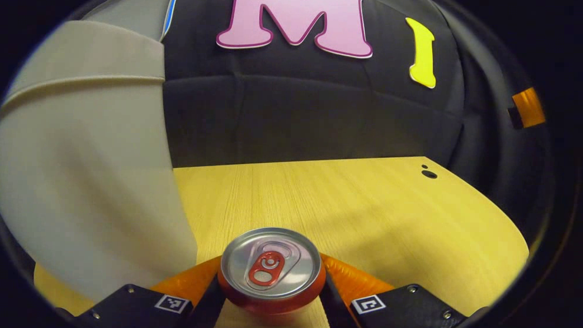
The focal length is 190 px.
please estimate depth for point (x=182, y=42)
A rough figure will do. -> It's about 27 cm away.
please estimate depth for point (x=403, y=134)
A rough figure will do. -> It's about 53 cm away.
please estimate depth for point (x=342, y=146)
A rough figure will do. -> It's about 52 cm away.
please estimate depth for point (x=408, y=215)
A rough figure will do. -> It's about 31 cm away.
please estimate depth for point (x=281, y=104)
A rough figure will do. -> It's about 41 cm away.
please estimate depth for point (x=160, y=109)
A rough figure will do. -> It's about 13 cm away.
